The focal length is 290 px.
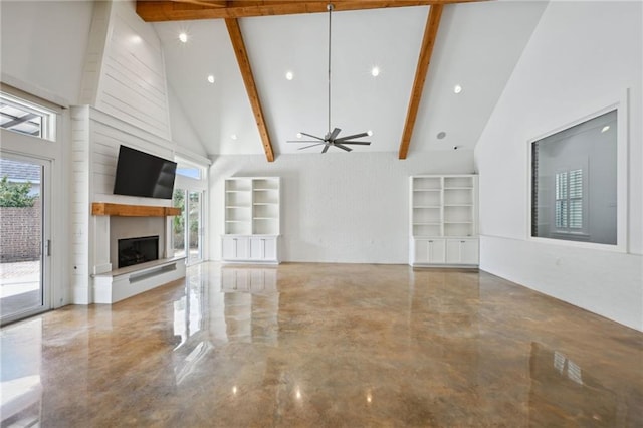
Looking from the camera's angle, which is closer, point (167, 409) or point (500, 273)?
point (167, 409)

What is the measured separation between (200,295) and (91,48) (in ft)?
13.8

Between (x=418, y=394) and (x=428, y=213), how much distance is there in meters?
6.47

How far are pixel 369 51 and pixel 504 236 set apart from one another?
5.00m

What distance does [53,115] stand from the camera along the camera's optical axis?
163 inches

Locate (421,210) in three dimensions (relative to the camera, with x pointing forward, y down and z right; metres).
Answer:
(8.16, -0.10, 2.79)

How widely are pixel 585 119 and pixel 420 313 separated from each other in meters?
3.91

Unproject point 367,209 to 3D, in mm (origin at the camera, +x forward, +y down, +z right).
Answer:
(8367, -130, 1309)

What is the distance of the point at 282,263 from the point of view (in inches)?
328

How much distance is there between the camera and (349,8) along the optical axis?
494 centimetres

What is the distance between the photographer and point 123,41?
486 cm

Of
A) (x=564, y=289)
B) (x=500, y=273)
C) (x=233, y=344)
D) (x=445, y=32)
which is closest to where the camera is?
(x=233, y=344)

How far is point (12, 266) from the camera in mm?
3729

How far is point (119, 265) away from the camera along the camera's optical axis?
512 centimetres

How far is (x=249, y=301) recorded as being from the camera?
15.1 feet

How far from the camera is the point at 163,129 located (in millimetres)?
5957

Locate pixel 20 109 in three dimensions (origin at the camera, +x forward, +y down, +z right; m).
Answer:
(3.75, -1.35, -3.86)

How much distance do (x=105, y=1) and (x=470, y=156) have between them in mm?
8489

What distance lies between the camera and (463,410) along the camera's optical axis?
6.74 feet

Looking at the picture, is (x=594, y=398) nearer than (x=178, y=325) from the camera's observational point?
Yes

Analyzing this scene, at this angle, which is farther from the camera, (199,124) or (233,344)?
(199,124)

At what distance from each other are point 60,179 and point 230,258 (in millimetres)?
4546

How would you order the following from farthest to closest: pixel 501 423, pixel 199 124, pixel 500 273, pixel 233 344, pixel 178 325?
1. pixel 199 124
2. pixel 500 273
3. pixel 178 325
4. pixel 233 344
5. pixel 501 423
